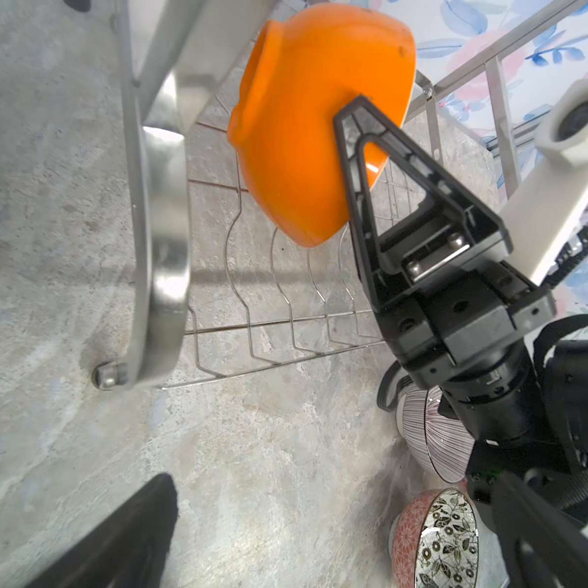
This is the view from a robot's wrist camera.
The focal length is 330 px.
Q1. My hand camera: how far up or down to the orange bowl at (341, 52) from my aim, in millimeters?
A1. up 112 millimeters

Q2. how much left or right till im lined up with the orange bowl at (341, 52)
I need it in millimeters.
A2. right 3 millimeters

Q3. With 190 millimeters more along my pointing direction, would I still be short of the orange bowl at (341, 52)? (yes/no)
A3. no

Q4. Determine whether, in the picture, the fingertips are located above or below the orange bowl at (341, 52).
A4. below

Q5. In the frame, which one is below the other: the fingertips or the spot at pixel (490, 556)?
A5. the spot at pixel (490, 556)

